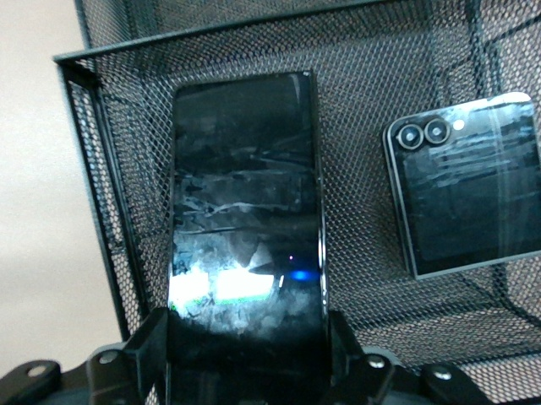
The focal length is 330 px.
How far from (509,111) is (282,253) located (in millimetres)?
132

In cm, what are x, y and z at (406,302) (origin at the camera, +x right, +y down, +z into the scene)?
(10.9, 8.1, 26.6)

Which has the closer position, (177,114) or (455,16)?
(177,114)

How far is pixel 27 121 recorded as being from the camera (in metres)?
0.297

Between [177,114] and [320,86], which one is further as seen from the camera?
[320,86]

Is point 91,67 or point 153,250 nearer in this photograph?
point 91,67

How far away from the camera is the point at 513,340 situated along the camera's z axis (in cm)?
20.2

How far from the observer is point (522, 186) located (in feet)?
0.534

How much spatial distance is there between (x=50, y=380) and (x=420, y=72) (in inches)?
9.80

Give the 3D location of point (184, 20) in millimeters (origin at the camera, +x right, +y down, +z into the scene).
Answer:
(-78, -163, 287)

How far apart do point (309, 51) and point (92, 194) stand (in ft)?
0.432

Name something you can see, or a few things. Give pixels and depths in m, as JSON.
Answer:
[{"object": "long black phone", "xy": [245, 229], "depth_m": 0.152}]

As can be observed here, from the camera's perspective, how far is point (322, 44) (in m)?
0.169

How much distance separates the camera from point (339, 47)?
0.577 ft

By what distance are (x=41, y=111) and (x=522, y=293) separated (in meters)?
0.416

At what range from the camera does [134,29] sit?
23.6cm

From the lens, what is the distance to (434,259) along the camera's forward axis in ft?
0.545

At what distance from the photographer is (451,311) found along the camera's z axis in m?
0.251
